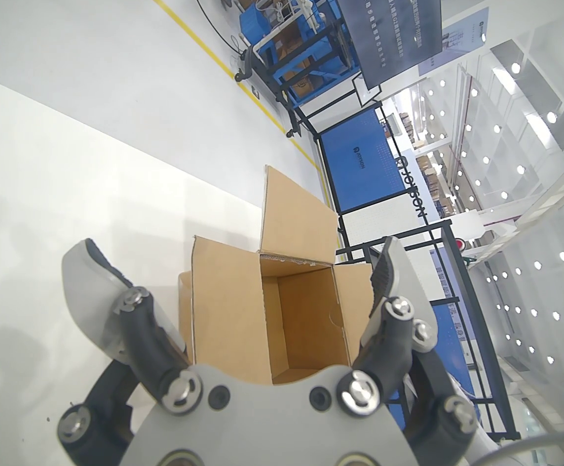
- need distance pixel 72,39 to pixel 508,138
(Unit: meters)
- roughly 5.603 meters
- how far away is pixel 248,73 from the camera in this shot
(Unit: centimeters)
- roughly 208.7 centimeters
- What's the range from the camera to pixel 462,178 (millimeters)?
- roughly 4954 millimeters
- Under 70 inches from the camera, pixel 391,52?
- no
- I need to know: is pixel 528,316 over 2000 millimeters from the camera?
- yes
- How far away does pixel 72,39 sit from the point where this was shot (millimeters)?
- roughly 877 millimeters
